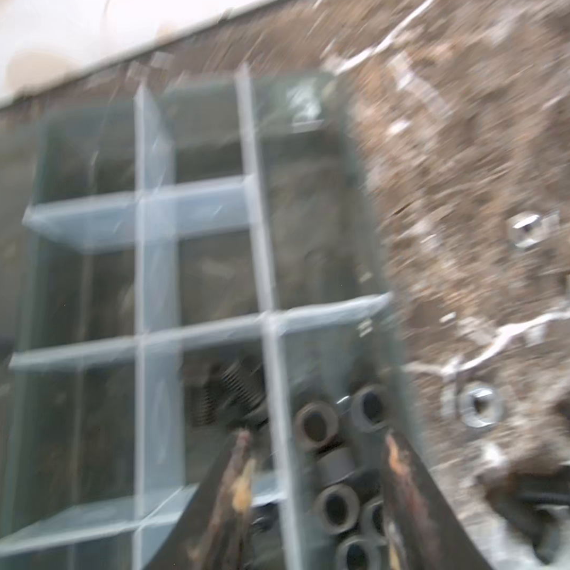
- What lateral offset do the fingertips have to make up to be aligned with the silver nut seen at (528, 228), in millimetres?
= right by 148
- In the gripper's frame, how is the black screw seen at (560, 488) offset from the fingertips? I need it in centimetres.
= right by 12.9; down by 10.4; forward by 5.3
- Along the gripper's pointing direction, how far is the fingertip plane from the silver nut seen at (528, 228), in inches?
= 6.6
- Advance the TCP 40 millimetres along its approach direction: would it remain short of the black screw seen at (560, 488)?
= Yes
